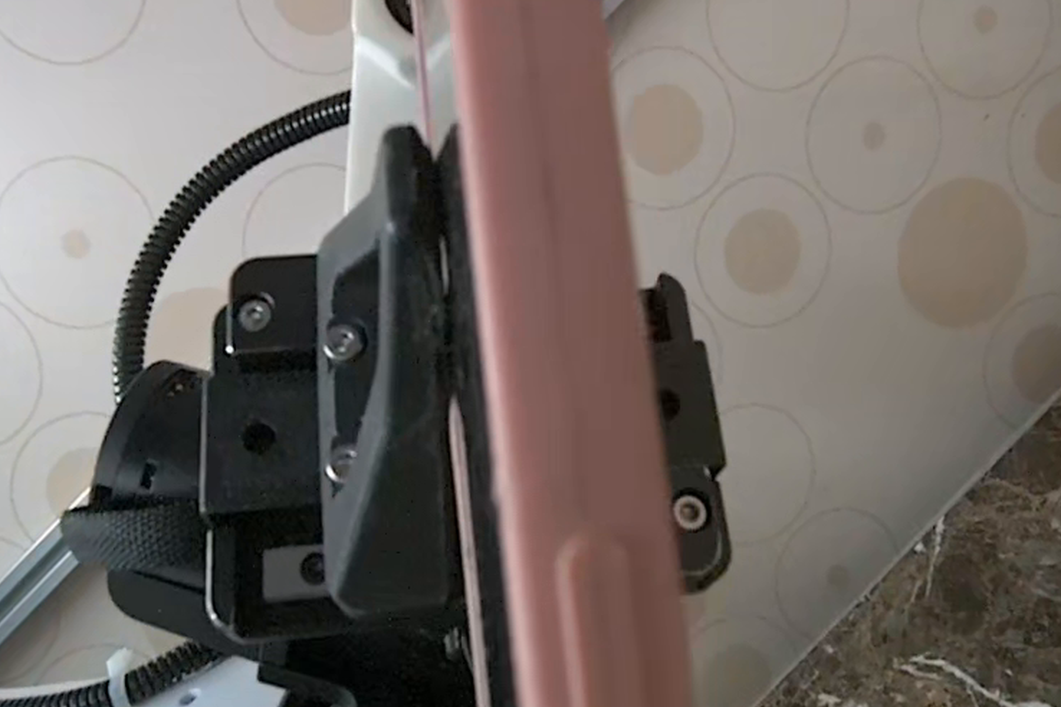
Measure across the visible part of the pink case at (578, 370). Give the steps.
Real span ≈ 1.1 cm
Edge pixels: (485, 383), (649, 362)
Apparent span = sqrt((649 - 485)^2 + (383 - 362)^2) = 165 px
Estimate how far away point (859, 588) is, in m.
0.763
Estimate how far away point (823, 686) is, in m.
0.660
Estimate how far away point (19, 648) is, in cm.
66.4
